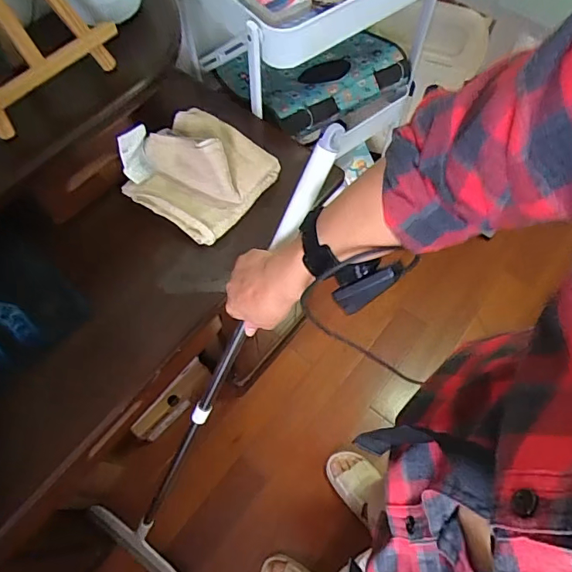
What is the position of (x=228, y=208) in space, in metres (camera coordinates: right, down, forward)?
(-0.089, -0.120, 0.718)

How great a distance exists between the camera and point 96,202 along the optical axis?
2.330ft

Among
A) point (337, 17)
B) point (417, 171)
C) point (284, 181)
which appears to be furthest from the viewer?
point (284, 181)

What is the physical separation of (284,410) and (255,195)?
2.308 ft

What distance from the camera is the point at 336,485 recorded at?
1.126 m

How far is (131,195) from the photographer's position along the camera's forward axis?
72.2 centimetres

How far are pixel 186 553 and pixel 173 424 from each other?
289 mm

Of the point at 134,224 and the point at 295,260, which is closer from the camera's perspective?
the point at 295,260

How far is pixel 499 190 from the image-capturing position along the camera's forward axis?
11.02 inches

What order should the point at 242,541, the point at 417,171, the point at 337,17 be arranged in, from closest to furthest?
the point at 417,171
the point at 337,17
the point at 242,541

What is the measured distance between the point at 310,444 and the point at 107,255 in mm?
810

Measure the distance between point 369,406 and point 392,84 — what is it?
2.636 feet

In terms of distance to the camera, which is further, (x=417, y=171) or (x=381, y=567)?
(x=381, y=567)

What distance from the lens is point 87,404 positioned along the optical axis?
2.063 feet

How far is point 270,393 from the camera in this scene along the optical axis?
121.8 centimetres

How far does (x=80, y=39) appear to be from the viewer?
1.912ft

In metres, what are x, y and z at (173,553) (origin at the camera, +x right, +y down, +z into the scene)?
(-0.250, 0.595, 1.036)

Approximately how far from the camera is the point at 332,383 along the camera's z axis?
131.6 cm

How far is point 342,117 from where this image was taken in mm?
987

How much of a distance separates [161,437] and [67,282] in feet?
2.030

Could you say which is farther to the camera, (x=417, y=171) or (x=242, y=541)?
(x=242, y=541)

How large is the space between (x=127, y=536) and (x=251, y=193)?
81.4 centimetres

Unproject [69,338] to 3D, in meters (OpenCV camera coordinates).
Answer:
(-0.286, 0.069, 0.616)
